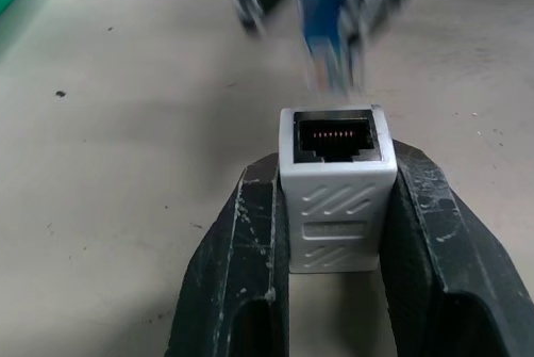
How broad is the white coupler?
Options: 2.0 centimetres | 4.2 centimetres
2.0 centimetres
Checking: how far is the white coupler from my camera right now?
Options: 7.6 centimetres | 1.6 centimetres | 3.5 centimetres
7.6 centimetres
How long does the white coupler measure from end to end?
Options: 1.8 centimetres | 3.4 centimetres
3.4 centimetres
